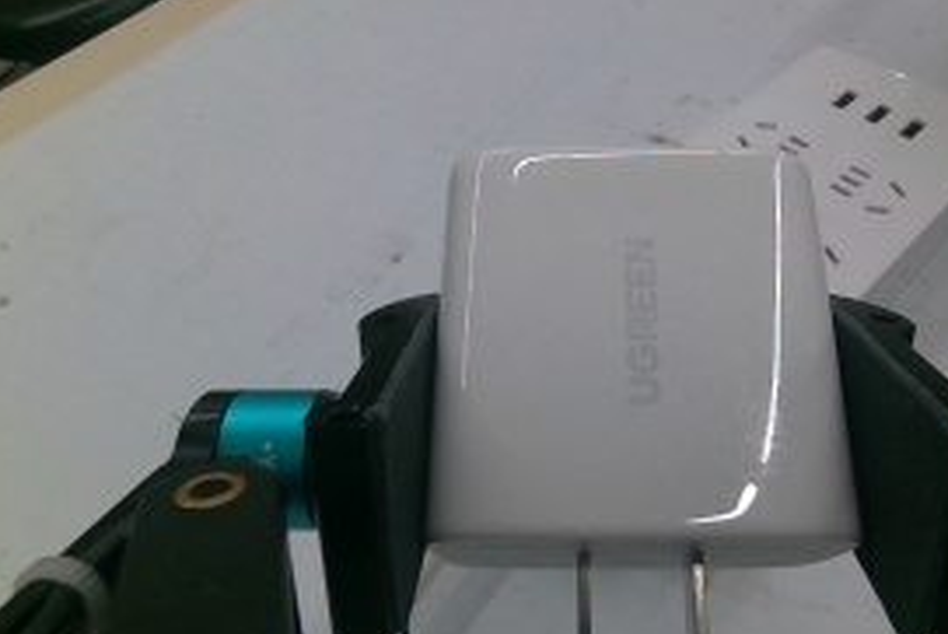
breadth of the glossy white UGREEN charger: 0.048 metres.
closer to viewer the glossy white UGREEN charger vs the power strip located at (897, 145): The glossy white UGREEN charger.
